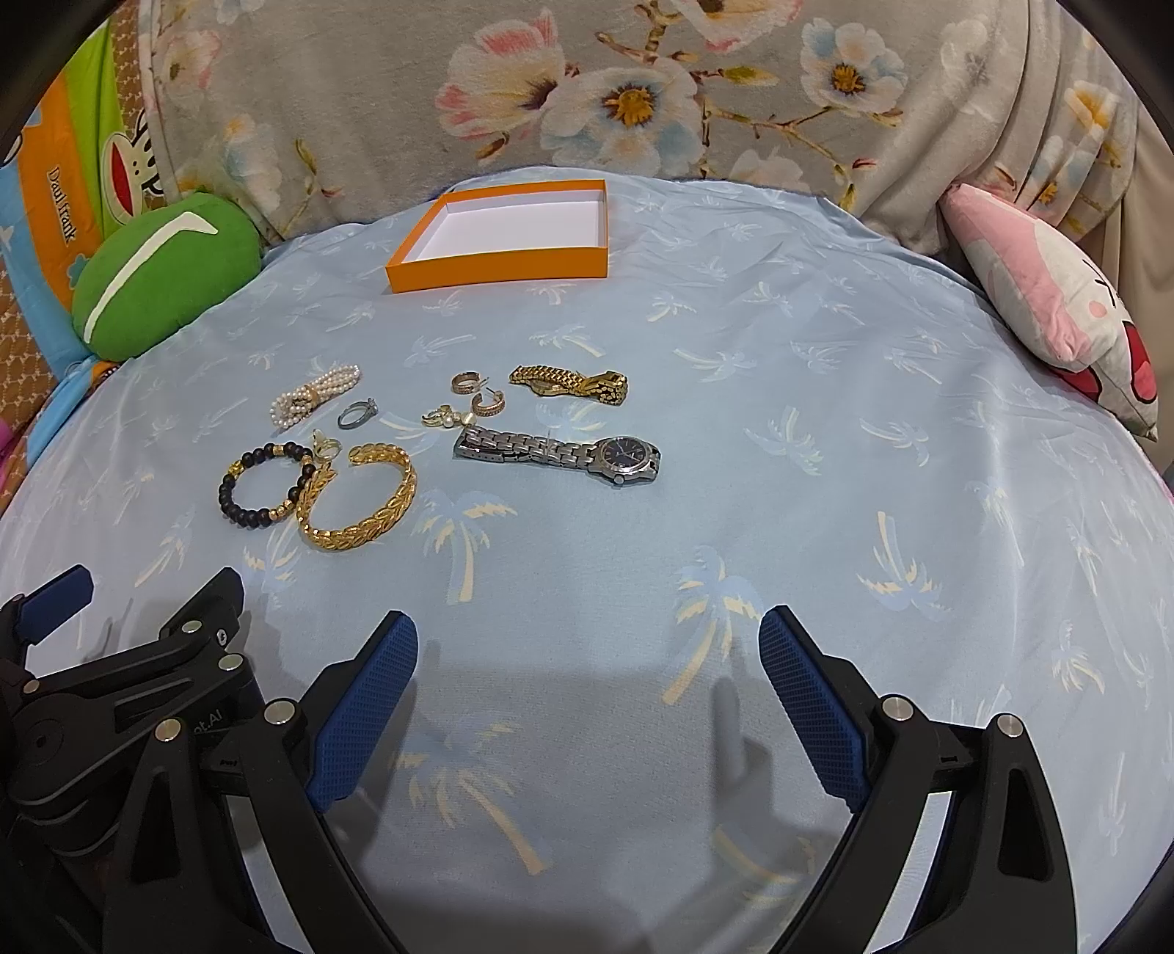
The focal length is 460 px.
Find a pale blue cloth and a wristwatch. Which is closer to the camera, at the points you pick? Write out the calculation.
Pale blue cloth: at (605, 780), depth ≈ 10.9 cm
Wristwatch: at (617, 459), depth ≈ 19.3 cm
Compare the depths: 10.9 < 19.3
Closer: pale blue cloth
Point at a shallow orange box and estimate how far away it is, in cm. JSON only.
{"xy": [532, 230], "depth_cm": 44.4}
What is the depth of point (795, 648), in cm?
9.2
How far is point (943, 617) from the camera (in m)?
0.136
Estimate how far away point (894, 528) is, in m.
0.169
